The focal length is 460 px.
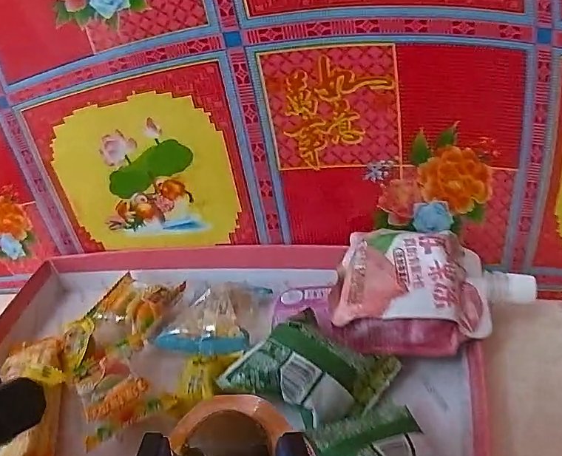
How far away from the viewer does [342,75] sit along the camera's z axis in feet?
0.689

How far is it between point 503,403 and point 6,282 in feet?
1.223

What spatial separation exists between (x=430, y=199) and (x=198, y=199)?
13.1 cm

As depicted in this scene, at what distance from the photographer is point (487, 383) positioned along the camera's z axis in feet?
0.680

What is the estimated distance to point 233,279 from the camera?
285 mm

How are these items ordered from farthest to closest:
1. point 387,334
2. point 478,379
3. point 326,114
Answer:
point 326,114, point 387,334, point 478,379

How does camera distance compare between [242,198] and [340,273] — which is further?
[242,198]

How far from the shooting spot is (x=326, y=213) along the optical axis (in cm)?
25.6

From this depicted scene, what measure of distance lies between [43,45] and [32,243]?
0.503ft

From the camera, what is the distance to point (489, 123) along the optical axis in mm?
208

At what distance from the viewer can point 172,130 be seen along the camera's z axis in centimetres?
23.9

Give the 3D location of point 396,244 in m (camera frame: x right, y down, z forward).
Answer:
(0.059, 0.007, 0.226)

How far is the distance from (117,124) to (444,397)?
224mm

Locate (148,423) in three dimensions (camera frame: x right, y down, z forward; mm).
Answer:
(-67, 97, 207)

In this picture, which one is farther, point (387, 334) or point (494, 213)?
point (494, 213)

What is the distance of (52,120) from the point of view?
9.47 inches

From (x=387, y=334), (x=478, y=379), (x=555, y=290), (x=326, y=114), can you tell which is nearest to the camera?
(x=478, y=379)

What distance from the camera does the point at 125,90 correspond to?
227 mm

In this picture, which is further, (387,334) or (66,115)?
(66,115)

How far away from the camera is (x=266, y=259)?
0.275 m

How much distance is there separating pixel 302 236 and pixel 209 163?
0.224 ft

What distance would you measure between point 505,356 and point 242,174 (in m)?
0.174

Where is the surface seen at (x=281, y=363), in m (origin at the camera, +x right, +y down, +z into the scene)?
(0.001, 0.058, 0.188)
